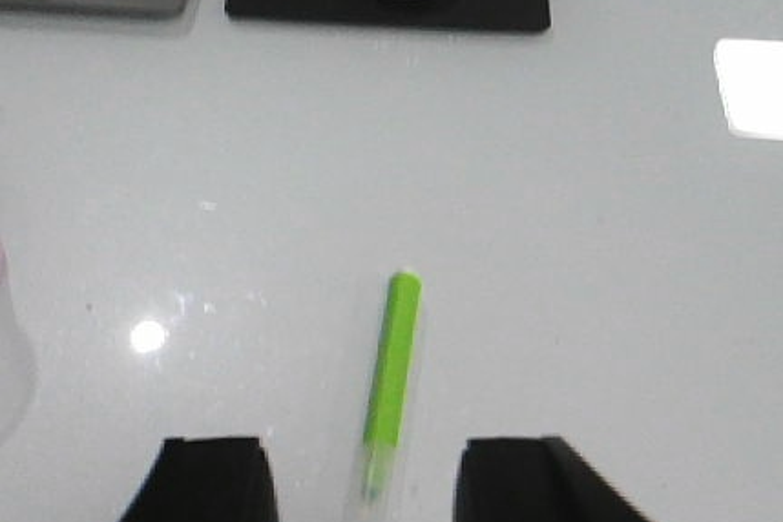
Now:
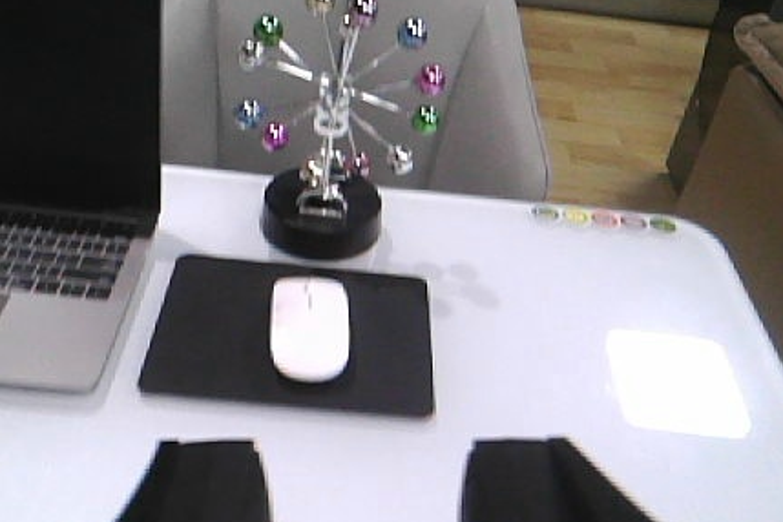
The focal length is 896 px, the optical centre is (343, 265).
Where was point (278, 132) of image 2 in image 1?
out of view
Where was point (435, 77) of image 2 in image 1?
out of view
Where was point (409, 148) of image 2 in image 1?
out of view
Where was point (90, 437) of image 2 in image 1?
[181, 60]
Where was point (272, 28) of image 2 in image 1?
out of view
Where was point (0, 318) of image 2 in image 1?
out of view
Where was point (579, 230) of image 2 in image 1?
out of view
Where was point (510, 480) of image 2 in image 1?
on the gripper
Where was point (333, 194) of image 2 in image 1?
out of view
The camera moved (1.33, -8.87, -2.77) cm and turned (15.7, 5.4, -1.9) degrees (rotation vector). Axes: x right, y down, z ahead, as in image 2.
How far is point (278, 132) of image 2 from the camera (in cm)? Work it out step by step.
Match in image 1: out of view, so can't triangulate
Estimated depth ~ 75.1 cm
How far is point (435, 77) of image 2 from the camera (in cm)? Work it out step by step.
Match in image 1: out of view, so can't triangulate
Estimated depth ~ 68.4 cm
